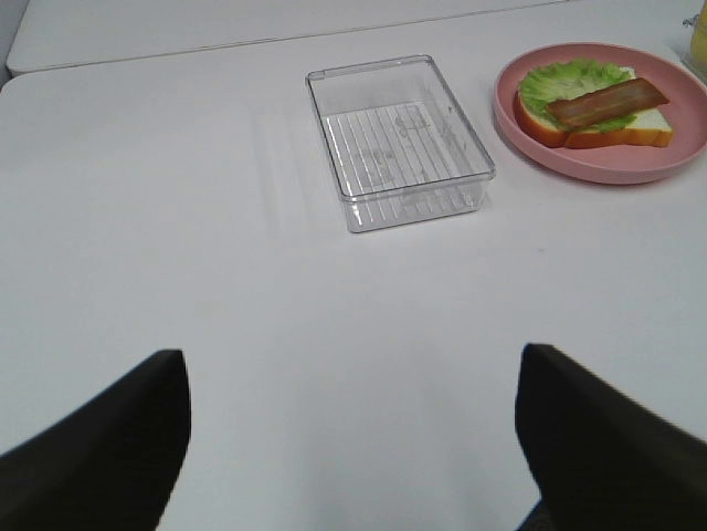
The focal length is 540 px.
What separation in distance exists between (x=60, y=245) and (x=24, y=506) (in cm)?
46.2

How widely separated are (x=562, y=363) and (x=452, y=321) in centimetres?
31.3

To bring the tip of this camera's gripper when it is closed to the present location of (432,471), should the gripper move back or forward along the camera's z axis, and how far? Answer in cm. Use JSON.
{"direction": "forward", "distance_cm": 22.1}

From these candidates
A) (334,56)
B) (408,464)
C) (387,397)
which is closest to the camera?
(408,464)

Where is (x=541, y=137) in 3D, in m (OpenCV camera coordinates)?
(0.186, -0.101, 0.535)

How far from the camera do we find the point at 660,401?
0.370 m

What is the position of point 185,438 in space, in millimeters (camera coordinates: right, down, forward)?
(-35, 42, 117)

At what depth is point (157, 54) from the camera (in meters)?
0.673

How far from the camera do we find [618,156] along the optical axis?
0.527 meters

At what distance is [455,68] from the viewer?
641mm

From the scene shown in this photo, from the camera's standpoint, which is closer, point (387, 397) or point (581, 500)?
point (581, 500)

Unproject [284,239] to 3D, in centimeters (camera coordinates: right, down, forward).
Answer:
(-5.8, -0.2, 47.3)

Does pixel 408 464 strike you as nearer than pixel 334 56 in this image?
Yes

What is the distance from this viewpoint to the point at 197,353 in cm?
40.1

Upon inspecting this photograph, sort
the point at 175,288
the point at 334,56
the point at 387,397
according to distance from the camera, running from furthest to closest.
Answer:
the point at 334,56 → the point at 175,288 → the point at 387,397

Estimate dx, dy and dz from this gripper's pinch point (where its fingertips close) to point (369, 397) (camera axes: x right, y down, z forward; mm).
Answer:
(12, 76, 255)

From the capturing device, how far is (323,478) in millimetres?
341

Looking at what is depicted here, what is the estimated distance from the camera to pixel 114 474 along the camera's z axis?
0.280 feet

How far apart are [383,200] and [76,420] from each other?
0.377 metres

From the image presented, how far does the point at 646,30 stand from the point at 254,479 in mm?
684

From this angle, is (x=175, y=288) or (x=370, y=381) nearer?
(x=370, y=381)

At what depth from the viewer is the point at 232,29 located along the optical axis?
2.322 feet

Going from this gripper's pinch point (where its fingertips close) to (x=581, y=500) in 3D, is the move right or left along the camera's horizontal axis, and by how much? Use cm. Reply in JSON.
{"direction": "right", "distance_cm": 3.9}

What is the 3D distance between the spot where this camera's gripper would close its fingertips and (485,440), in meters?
0.268

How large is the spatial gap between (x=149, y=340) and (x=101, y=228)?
0.134 metres

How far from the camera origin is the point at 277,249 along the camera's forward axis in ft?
1.527

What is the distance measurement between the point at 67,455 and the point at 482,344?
355 millimetres
